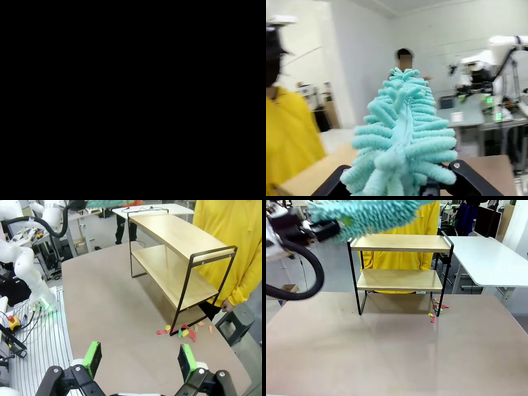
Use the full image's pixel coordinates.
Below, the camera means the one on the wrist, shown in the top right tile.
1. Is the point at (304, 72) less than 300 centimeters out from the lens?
no
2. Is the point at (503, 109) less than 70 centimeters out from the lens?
no
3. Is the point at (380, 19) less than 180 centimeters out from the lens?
no
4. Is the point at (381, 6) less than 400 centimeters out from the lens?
yes
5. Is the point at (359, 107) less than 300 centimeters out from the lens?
yes
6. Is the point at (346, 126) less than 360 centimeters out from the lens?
yes
